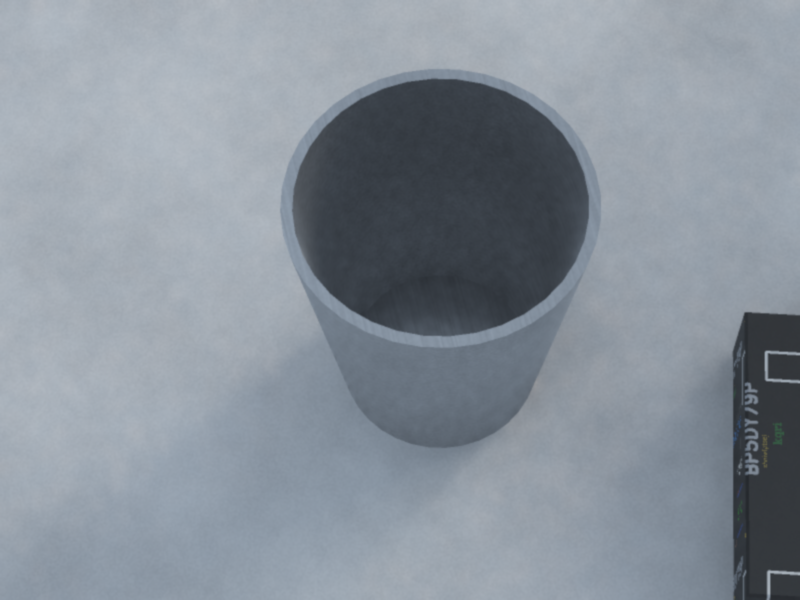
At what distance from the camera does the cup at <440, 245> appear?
approximately 57.6 centimeters
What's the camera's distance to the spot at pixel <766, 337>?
approximately 55.2 centimeters
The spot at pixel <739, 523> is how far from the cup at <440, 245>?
approximately 11.5 centimeters
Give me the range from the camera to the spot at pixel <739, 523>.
approximately 54.1 centimeters
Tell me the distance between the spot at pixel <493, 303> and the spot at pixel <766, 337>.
approximately 8.0 centimeters
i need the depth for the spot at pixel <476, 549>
approximately 55.3 centimeters
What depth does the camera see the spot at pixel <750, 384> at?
approximately 54.6 centimeters
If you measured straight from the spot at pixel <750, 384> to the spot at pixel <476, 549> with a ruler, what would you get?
approximately 8.7 centimeters
